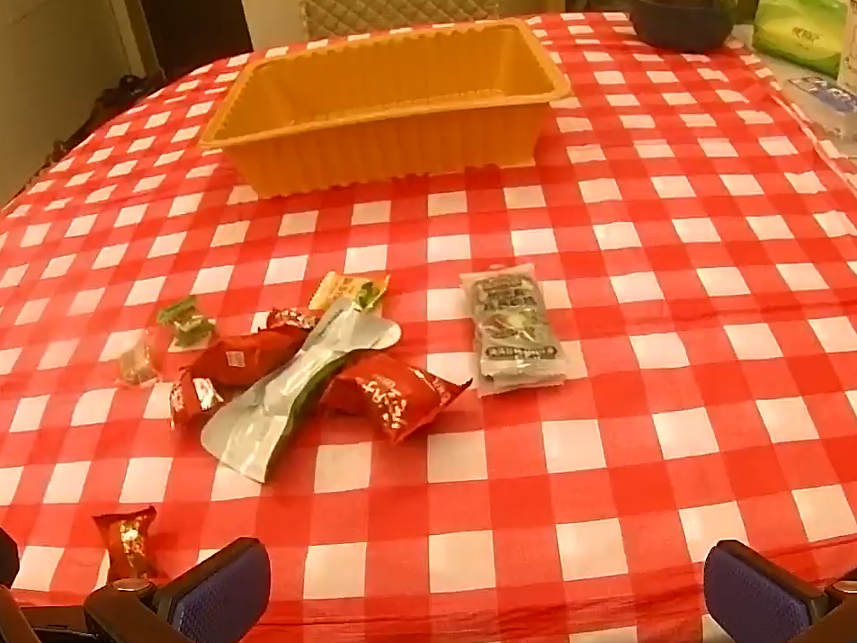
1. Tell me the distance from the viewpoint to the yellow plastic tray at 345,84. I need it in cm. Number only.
59.4
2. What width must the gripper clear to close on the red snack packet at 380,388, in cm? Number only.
3.4
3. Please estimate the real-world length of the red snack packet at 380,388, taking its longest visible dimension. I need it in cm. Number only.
5.5
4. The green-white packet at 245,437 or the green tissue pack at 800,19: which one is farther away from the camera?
green tissue pack
